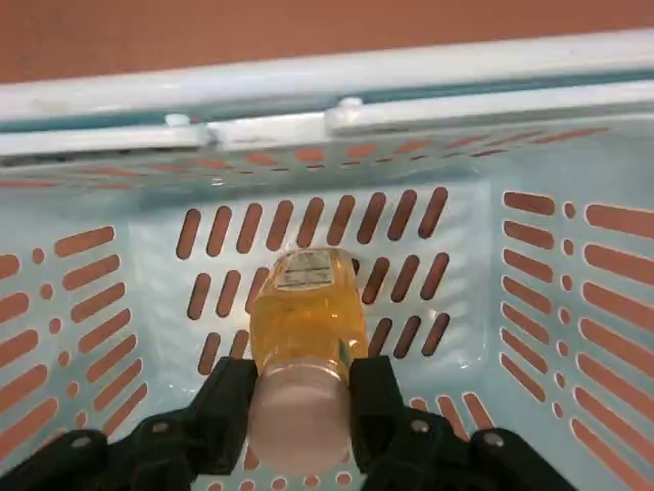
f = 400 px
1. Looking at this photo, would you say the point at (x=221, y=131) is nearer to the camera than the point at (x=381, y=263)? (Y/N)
Y.
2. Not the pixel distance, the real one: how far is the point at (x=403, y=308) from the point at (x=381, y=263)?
4.0 centimeters.
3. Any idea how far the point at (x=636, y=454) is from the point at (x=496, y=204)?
15.6 centimeters.
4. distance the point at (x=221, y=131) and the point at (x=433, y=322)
24.0 centimeters.
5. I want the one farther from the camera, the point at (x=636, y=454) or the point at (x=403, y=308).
The point at (x=403, y=308).
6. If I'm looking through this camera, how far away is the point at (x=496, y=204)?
26.8 centimeters.
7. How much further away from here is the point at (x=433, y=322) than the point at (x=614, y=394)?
12.0 centimeters.
